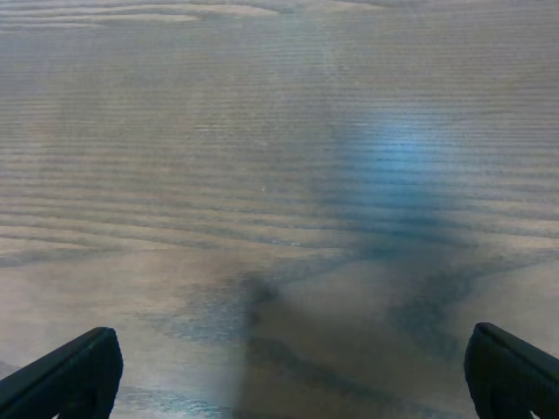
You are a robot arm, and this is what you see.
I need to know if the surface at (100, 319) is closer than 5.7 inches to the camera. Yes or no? No
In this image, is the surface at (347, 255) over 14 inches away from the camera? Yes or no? No
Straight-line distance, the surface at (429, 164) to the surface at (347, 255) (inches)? 2.7 inches
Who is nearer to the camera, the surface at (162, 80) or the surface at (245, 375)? The surface at (245, 375)
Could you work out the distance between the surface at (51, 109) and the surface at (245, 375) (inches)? 8.6 inches
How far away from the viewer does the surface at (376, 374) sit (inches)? 6.5 inches
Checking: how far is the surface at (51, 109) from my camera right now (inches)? 10.1 inches
